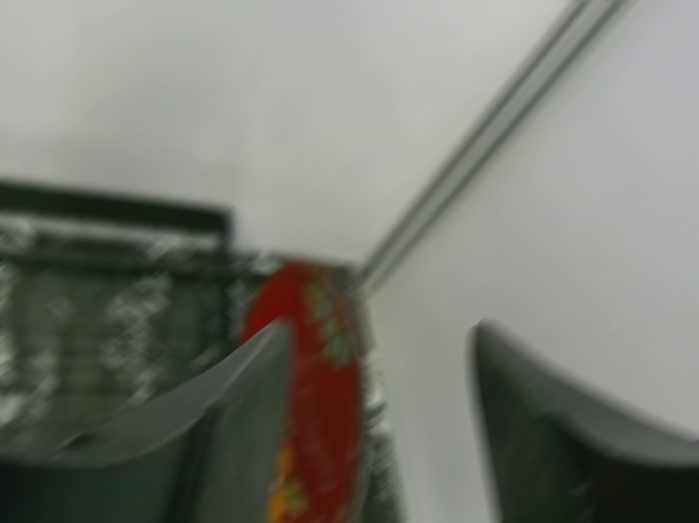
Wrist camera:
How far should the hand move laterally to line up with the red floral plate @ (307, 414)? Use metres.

0.037 metres left

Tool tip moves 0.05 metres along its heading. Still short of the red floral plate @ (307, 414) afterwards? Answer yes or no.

no

